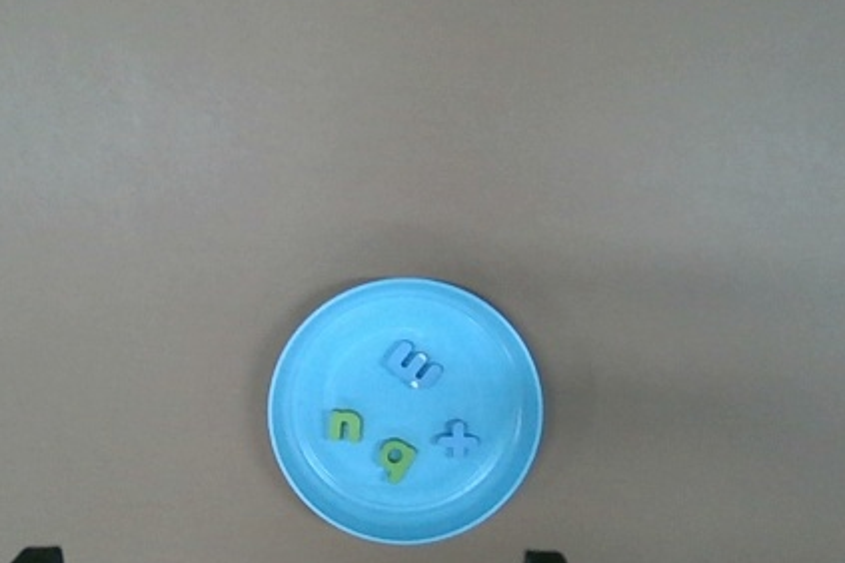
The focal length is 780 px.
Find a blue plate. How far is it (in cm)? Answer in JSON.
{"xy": [404, 394], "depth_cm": 58.2}
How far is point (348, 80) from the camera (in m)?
0.560
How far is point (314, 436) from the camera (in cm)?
58.6
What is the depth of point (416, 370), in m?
0.577
